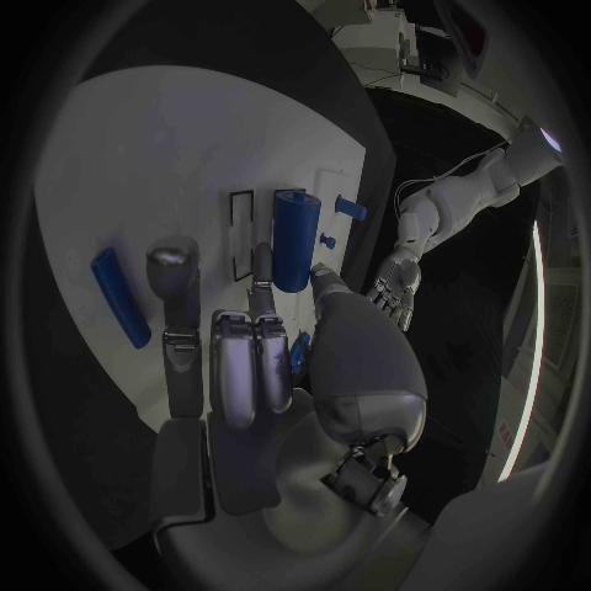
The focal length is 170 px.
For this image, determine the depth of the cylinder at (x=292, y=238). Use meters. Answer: roughly 0.113 m
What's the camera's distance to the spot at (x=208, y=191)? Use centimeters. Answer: roughly 9.4 cm
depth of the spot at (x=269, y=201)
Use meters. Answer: roughly 0.136 m
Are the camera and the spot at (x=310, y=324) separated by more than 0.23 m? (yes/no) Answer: yes
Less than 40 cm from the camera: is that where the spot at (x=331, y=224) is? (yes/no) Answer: yes
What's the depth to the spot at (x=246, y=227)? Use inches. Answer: roughly 4.6 in
